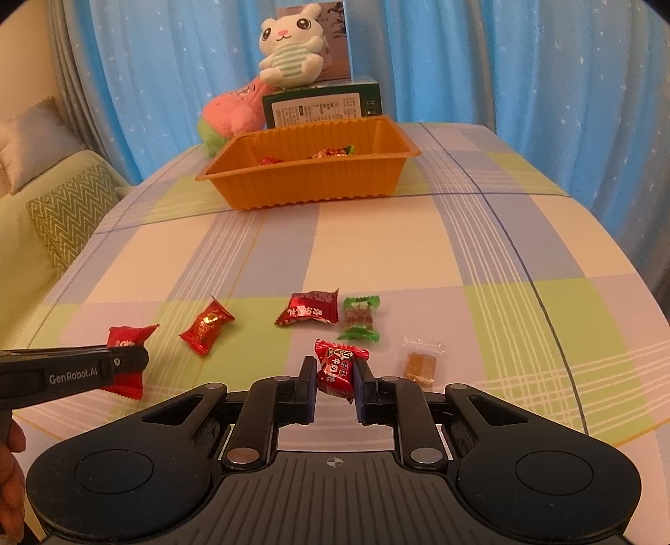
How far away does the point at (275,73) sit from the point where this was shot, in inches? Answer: 17.3 in
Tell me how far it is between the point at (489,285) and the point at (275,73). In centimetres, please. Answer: 47.2 cm
